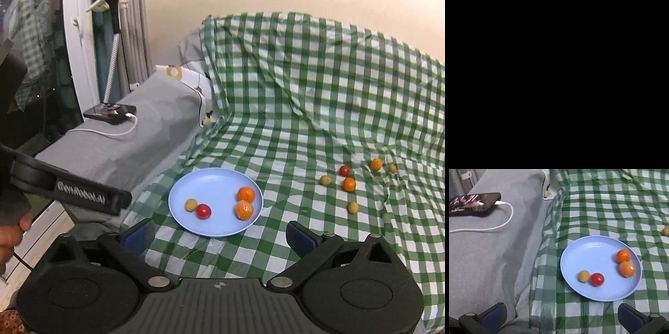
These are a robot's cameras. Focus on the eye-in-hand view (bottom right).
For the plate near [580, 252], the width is 19.6 centimeters.
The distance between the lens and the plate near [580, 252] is 43.9 centimeters.
